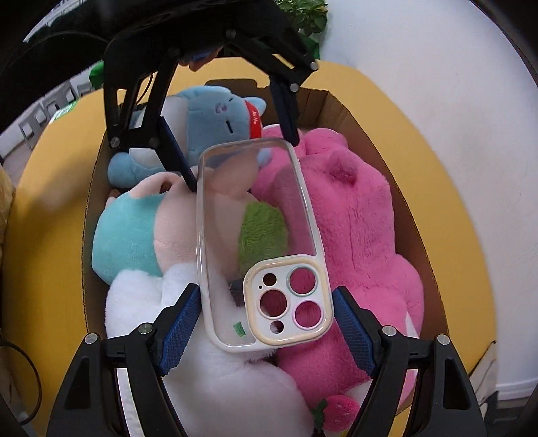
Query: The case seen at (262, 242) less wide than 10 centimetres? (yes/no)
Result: Yes
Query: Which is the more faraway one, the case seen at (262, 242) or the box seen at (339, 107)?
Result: box
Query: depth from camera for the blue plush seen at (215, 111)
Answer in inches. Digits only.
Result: 7.7
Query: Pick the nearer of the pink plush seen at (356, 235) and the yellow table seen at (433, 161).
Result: pink plush
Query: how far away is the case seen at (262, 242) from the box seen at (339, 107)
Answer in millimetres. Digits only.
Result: 264
